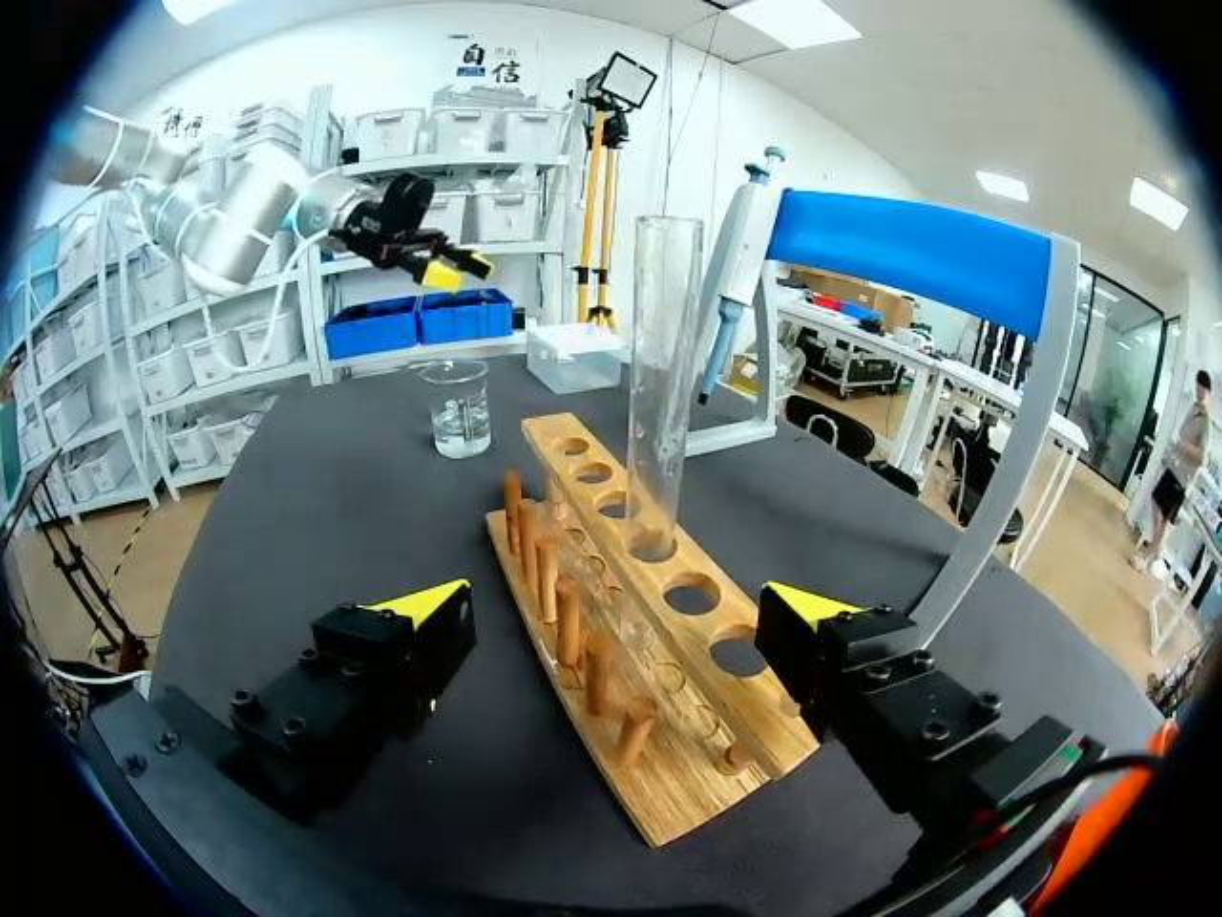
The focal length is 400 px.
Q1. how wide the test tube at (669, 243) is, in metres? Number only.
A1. 0.019

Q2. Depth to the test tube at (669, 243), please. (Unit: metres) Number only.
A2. 0.103

